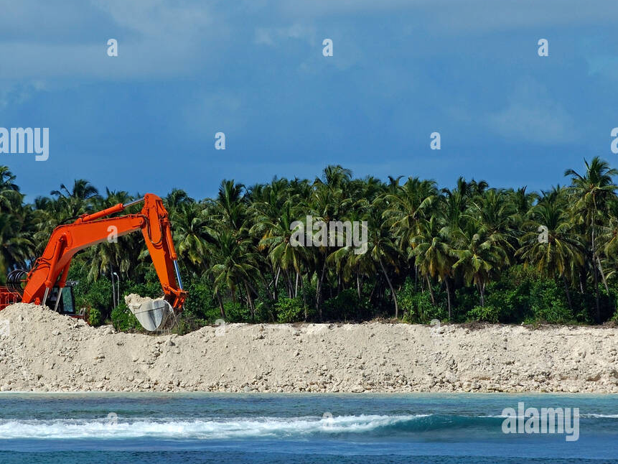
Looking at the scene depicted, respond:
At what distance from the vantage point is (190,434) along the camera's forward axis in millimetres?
26016

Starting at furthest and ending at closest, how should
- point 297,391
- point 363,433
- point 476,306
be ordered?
point 476,306 → point 297,391 → point 363,433

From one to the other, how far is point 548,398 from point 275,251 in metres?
34.5

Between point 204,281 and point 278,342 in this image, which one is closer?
point 278,342

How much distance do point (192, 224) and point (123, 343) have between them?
30427 millimetres

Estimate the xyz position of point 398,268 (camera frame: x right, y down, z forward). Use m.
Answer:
(6.40, 2.66, 72.34)

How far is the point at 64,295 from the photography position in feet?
143

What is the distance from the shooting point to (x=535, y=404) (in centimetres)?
3305

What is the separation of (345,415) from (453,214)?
1563 inches

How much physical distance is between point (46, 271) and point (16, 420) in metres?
13.7

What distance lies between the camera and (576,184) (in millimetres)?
66886

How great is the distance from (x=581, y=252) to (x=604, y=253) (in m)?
5.02

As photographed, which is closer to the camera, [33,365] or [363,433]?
[363,433]

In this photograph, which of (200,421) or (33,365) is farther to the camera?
(33,365)

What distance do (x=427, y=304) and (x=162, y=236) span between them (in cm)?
3233

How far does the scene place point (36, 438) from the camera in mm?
25545

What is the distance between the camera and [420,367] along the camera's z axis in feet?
125

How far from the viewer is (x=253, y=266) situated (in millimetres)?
68423

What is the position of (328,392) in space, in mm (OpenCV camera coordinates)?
(706, 5855, 36617)

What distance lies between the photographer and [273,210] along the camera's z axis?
2792 inches

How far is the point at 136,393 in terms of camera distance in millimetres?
36597

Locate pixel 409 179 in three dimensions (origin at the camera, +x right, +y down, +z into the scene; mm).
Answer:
(7115, -3680, 71430)

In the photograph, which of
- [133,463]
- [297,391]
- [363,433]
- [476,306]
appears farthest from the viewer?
[476,306]
